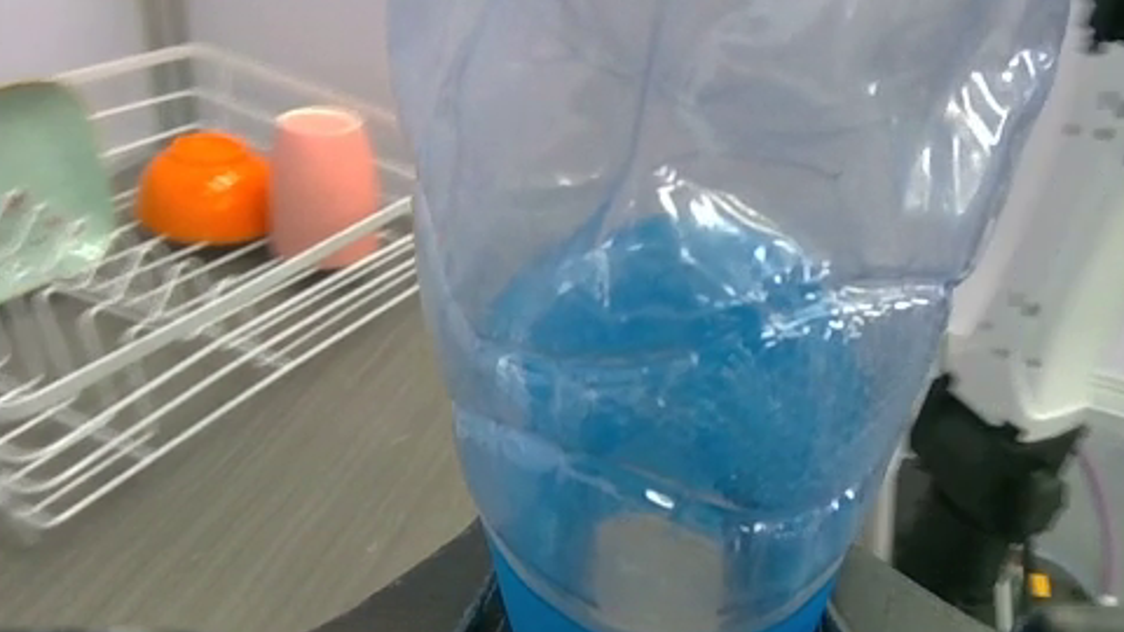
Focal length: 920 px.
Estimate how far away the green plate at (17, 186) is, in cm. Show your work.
Physical span ≈ 13.7 cm
Edges: (22, 85), (22, 293)
Apparent span = 293 - 85 = 208 px
Distance from the camera = focal length · physical span / apparent span = 920 · 13.7 / 208 = 60.6 cm
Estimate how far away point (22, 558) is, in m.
0.477
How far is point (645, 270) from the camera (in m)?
0.076
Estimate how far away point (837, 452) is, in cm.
7.7
